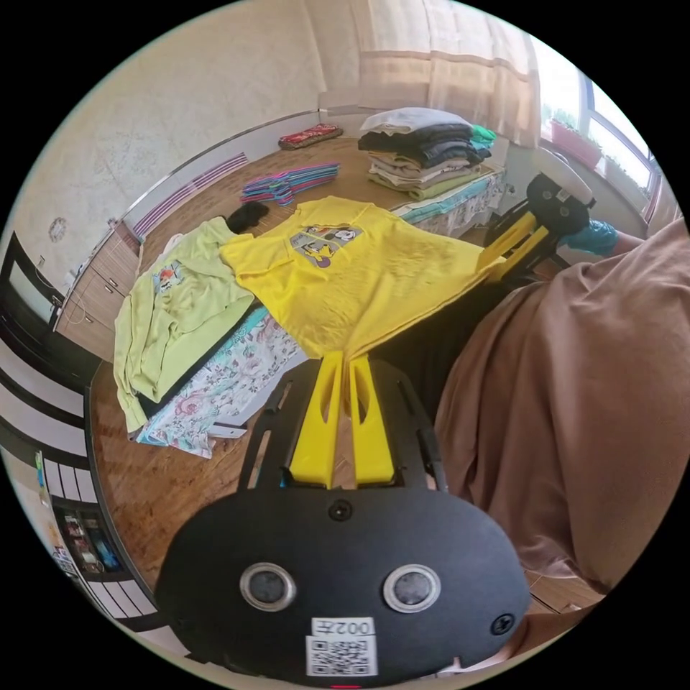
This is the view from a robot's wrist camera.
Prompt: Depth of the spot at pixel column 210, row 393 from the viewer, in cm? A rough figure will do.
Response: About 53cm.

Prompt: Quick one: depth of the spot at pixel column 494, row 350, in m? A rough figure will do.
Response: About 0.20m.

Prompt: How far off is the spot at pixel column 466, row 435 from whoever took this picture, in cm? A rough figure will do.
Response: About 19cm.

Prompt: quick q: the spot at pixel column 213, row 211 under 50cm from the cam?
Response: No.

